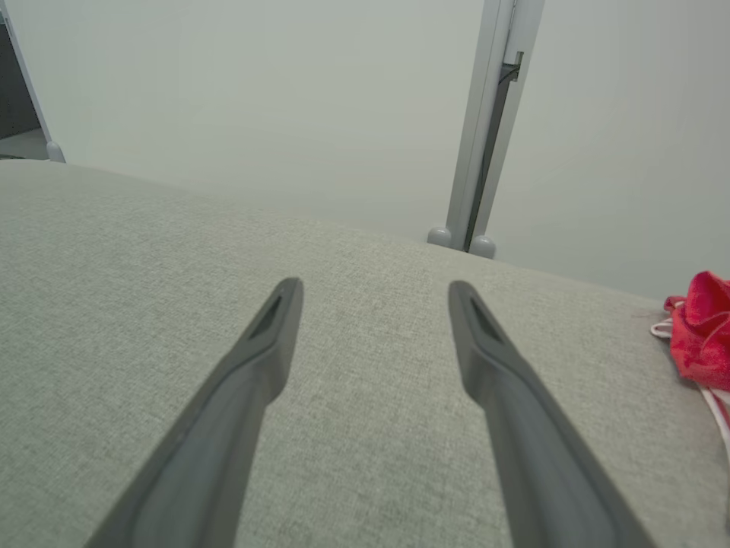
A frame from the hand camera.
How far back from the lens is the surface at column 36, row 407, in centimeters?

Approximately 16.0 cm.

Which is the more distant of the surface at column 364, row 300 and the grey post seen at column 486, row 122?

The grey post seen at column 486, row 122, I'd say.

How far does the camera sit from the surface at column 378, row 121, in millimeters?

Close to 546 mm.

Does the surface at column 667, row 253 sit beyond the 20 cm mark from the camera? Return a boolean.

true

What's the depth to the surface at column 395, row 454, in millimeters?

Roughly 149 mm.

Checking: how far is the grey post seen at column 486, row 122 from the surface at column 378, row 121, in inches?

6.1 in

